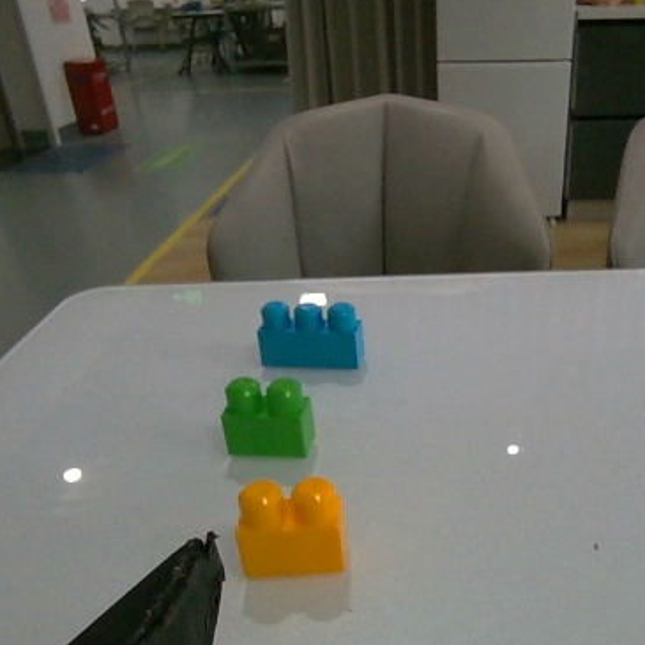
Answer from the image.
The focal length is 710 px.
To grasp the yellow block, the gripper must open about 6.4 cm.
